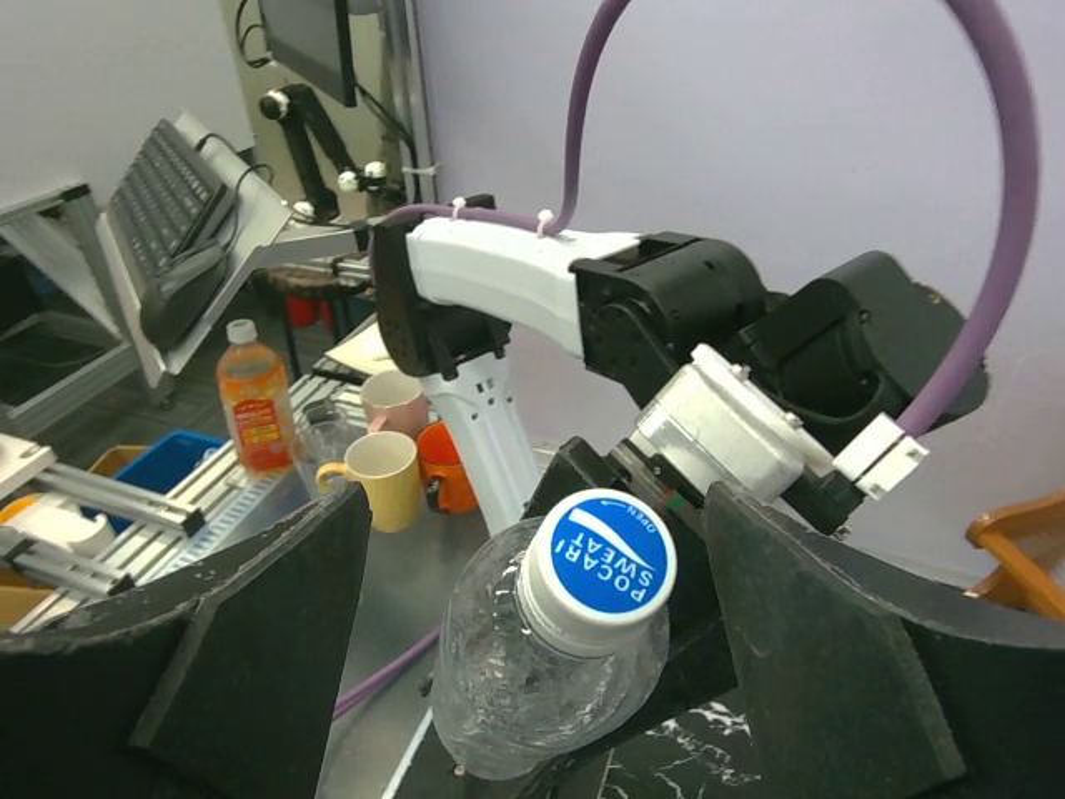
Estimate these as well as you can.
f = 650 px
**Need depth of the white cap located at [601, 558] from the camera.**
About 0.130 m.

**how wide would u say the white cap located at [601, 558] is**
It measures about 0.028 m.

